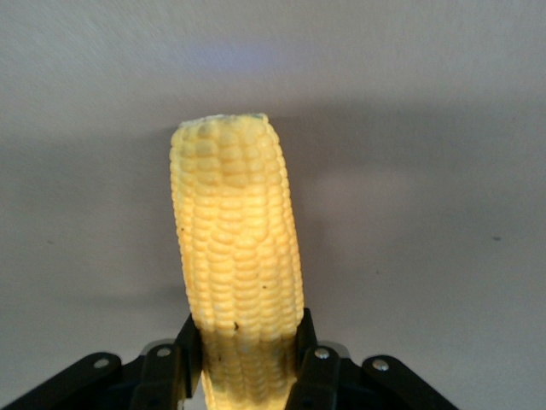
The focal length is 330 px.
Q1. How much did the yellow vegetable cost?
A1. The photo doesn't show its price, so I can't tell.

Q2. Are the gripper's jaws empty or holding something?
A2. Holding something

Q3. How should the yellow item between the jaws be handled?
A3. Grip it gently but firmly around its sides so the kernels aren't crushed and it doesn't slip.

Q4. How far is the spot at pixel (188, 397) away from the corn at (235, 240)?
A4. It's about 2.5in.

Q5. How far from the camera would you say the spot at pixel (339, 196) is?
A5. It's roughly 6.2in from the lens.

